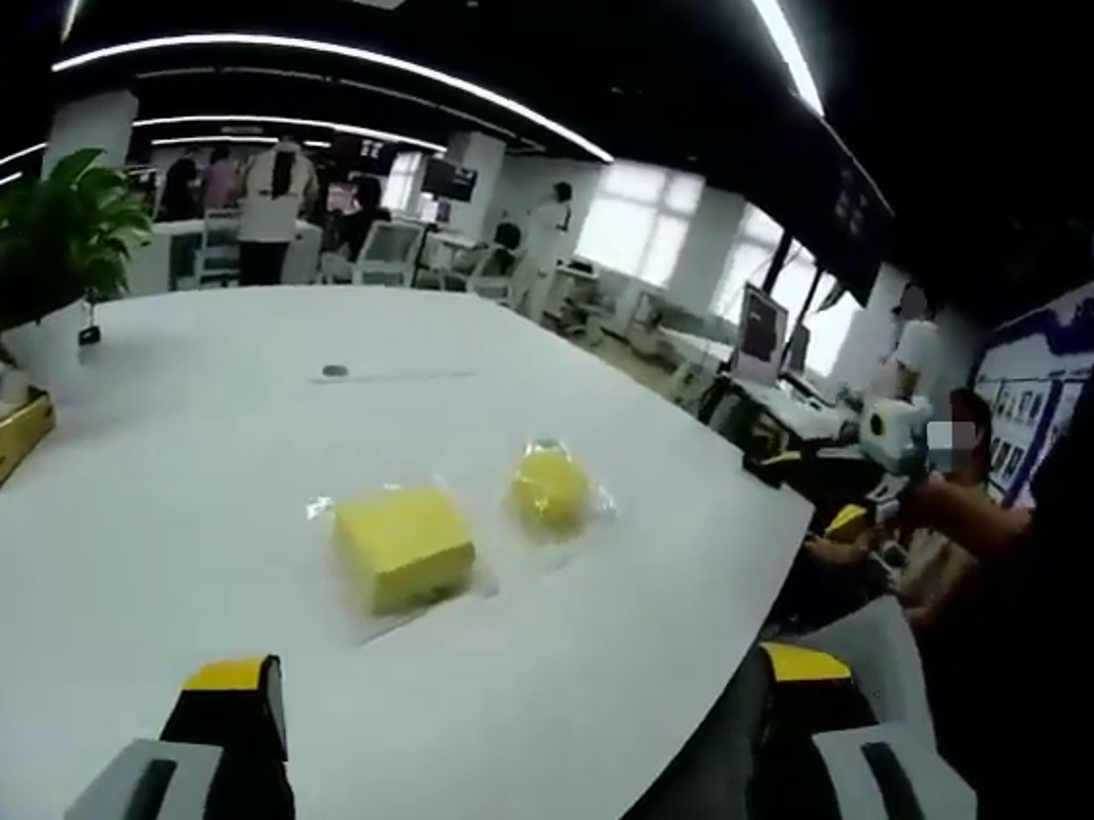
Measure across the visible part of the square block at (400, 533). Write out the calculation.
True span ~ 9.1 cm
Edge pixels: (388, 489), (421, 605)
Apparent span = sqrt((421 - 388)**2 + (605 - 489)**2) = 121 px
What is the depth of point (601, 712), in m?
0.24
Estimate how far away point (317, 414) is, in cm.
43.9
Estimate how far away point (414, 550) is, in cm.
27.0
